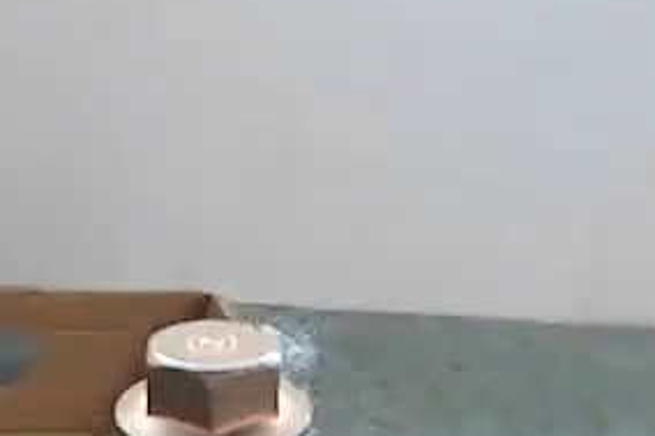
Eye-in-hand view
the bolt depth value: 4.4 inches.
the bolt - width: 0.6 inches.
